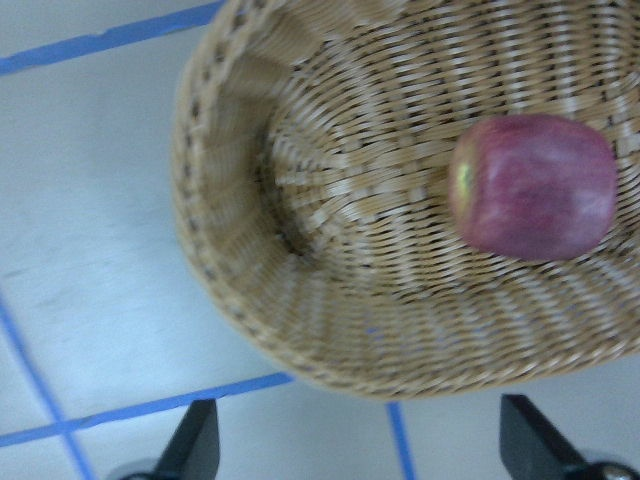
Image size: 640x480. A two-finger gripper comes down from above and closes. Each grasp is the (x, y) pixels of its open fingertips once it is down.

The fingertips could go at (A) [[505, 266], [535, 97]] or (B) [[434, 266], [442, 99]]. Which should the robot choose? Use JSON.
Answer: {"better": "A", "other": "slips"}

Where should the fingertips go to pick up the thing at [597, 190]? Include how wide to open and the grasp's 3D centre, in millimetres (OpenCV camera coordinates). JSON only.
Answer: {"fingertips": [[472, 257], [583, 114]], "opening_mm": 90, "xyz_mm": [104, -25, 240]}

